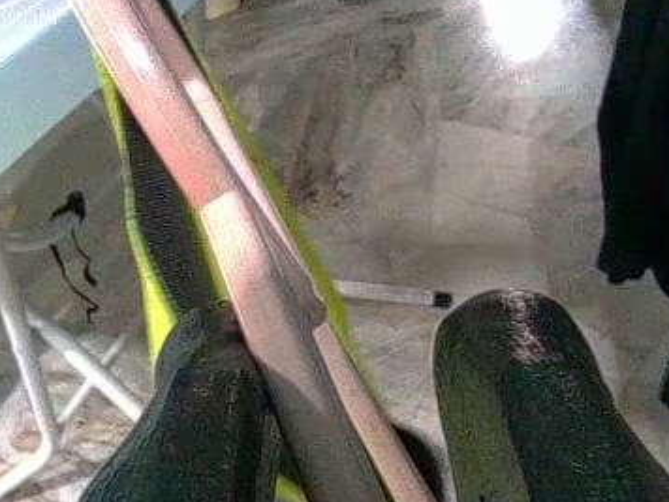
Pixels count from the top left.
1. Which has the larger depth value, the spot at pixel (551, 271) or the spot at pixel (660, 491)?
spot at pixel (551, 271)
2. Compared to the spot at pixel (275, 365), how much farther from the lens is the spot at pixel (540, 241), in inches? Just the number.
46.1
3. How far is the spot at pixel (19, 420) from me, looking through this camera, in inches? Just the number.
49.1
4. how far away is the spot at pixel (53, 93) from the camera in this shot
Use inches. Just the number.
14.9
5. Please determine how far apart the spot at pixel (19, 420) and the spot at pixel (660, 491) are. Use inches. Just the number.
52.6
